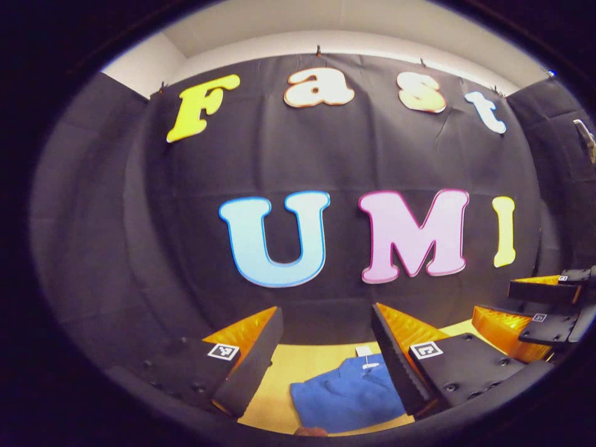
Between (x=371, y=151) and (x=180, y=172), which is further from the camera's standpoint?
(x=180, y=172)

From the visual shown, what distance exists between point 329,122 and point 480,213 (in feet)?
2.014

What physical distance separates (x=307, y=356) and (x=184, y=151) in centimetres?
99.5

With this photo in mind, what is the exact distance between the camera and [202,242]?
0.670 metres

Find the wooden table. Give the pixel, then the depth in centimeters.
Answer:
[285,372], 48.8 centimeters

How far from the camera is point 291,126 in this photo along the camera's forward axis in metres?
0.563

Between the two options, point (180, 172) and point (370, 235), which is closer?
point (370, 235)

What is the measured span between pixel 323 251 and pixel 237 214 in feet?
0.998

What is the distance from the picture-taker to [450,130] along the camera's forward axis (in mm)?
459

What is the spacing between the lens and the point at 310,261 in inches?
23.32

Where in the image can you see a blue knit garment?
(347, 394)

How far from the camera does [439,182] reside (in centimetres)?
48.8

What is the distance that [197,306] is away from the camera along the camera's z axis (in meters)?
0.712

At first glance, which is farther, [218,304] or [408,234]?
[218,304]

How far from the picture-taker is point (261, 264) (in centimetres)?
62.7

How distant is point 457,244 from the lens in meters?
0.485

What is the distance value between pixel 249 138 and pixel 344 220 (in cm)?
43.4

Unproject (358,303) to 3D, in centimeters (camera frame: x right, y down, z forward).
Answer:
(19.1, 29.8, 57.9)

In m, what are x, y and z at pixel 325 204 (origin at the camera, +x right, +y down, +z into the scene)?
(0.077, -0.063, 0.568)
